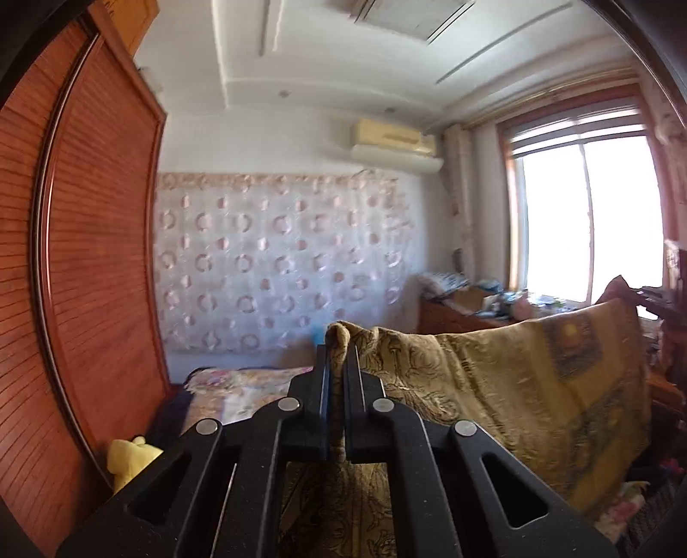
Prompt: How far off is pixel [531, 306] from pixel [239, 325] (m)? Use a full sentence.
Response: Measured in 3D, the distance from pixel [239, 325] to pixel [531, 306] is 2.219 m.

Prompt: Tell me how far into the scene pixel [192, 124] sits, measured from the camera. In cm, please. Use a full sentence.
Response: The distance between the lens and pixel [192, 124] is 171.0 cm.

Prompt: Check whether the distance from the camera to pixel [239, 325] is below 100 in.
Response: yep

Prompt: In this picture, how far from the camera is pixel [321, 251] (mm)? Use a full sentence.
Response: From the viewpoint of this photo, pixel [321, 251] is 2129 mm away.

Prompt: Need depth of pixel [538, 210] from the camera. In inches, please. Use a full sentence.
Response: Measured from the camera, pixel [538, 210] is 65.0 in away.

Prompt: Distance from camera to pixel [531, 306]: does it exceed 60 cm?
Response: yep

